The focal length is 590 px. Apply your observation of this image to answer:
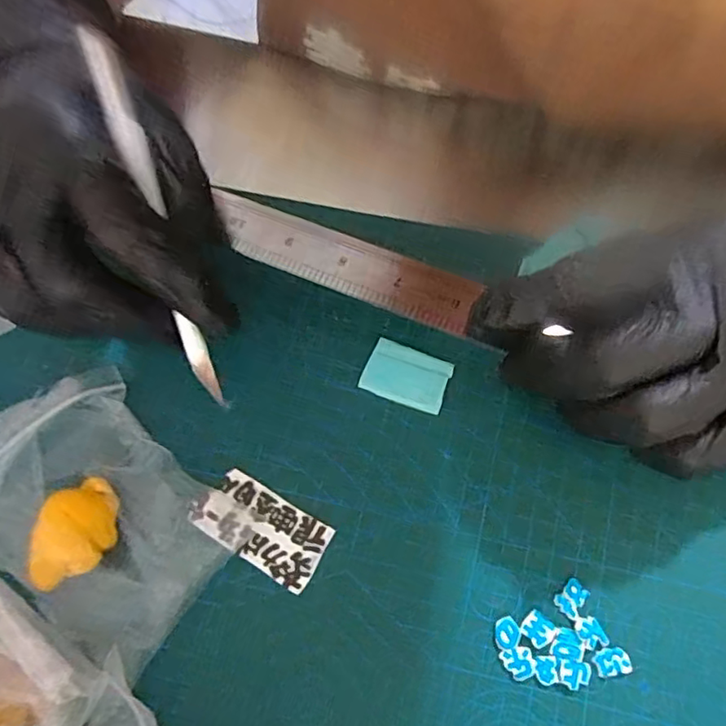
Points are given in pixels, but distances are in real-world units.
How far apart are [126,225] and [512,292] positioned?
0.436 feet

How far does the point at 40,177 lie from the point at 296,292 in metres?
0.111

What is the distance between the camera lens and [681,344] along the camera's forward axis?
0.176m

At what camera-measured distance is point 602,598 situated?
221 millimetres

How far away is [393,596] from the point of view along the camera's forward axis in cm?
23.2

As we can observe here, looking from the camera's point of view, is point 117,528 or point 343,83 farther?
point 343,83

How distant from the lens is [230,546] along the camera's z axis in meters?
0.247

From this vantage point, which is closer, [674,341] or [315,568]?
[674,341]

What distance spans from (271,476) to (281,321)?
7.1 centimetres

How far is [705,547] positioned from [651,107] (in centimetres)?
18.4

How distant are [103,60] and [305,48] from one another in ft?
0.422

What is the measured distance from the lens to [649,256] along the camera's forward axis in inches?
7.37

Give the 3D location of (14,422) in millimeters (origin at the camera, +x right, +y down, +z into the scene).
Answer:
(-146, 25, 257)

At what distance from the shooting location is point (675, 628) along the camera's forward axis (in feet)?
0.702

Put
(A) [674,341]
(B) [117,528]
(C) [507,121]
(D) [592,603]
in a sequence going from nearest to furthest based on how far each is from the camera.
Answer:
1. (A) [674,341]
2. (D) [592,603]
3. (B) [117,528]
4. (C) [507,121]

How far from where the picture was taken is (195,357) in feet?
0.769

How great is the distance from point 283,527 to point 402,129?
0.724 ft

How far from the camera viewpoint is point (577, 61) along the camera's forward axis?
235mm

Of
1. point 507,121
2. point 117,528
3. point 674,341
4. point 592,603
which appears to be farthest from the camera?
point 507,121

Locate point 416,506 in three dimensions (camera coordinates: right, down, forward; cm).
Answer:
(2.3, 6.0, 24.4)

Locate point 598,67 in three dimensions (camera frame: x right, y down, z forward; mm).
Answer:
(96, -120, 235)

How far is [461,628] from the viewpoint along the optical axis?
224 millimetres

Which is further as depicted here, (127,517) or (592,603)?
(127,517)
